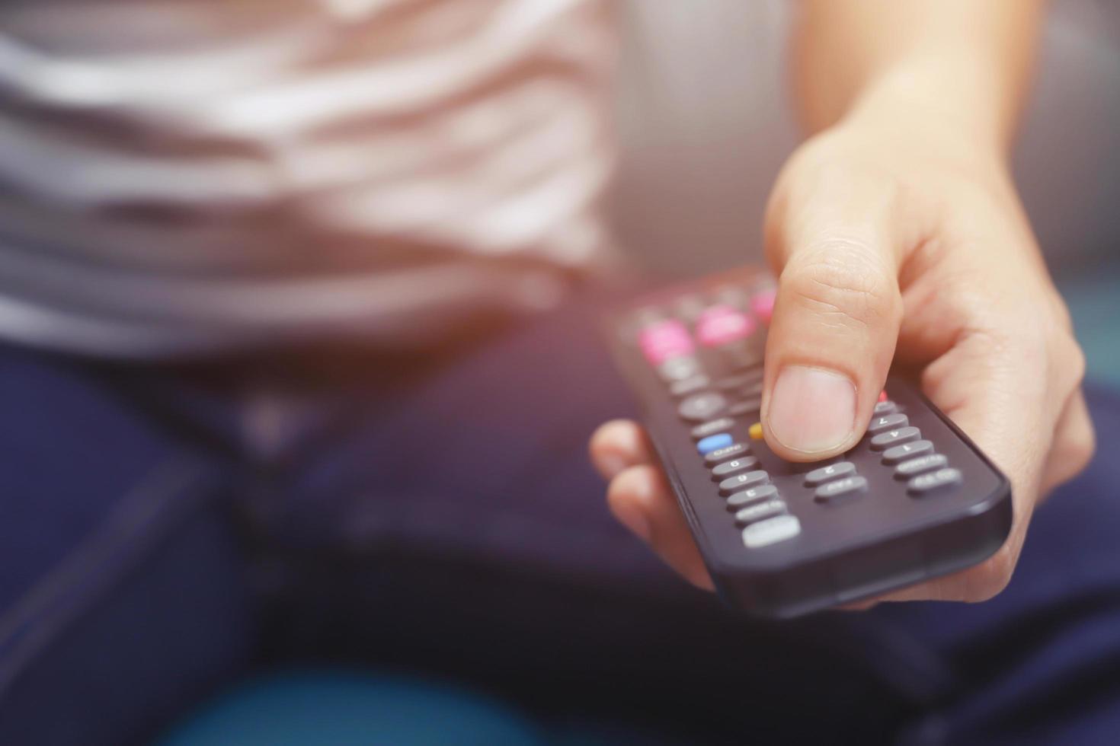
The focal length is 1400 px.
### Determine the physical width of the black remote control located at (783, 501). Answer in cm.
Best guess: 4.7 cm.

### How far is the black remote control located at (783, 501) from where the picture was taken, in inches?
Approximately 9.4 in.

